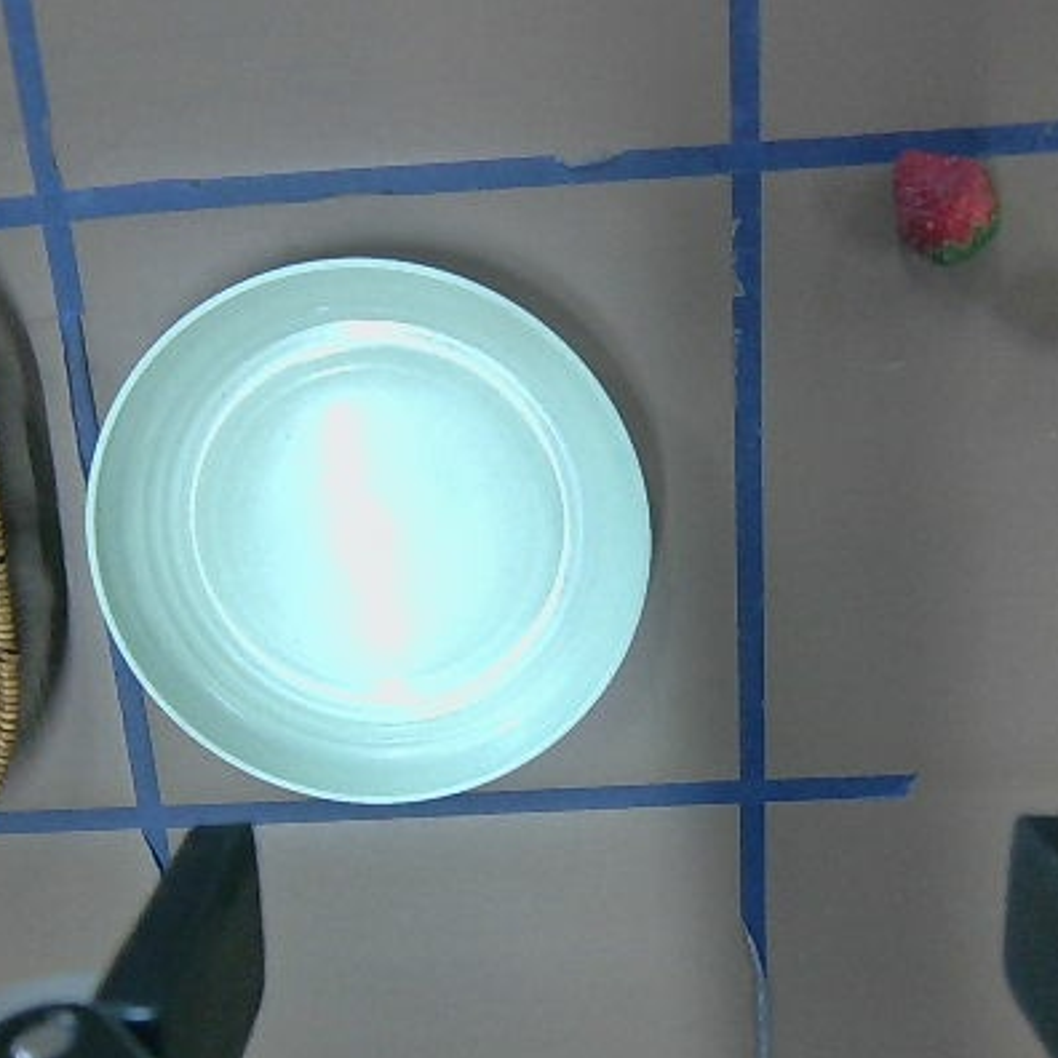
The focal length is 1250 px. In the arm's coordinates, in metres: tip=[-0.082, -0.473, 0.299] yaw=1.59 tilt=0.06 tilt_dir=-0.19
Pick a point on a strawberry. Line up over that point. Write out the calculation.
Strawberry: at (944, 196)
Going straight down, the gripper lands at: (602, 443)
Error right in the image: about 0.109 m
Error up in the image: about 0.080 m
Image right, in the arm's axes = (cos(yaw), sin(yaw)) = (cos(1.59), sin(1.59)) = (-0.019, 1.000)
Image up, in the arm's axes = (-sin(yaw), cos(yaw)) = (-1.000, -0.019)
Move = error right * image right + error up * image up = 0.109 * (-0.019, 1.000) + 0.080 * (-1.000, -0.019) = (-0.082, 0.107) m
New position = tip + move = (-0.082, -0.473) + (-0.082, 0.107) = (-0.164, -0.366) m
Distance to move = sqrt((-0.082)^2 + 0.107^2) = 0.135 m
Lined up to begin with (within 0.02 m)? 0.135 >= 0.02, so no
